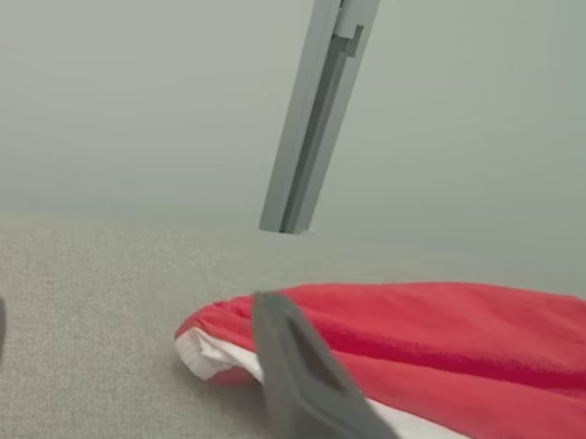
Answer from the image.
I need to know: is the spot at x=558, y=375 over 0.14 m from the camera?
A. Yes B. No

A. Yes

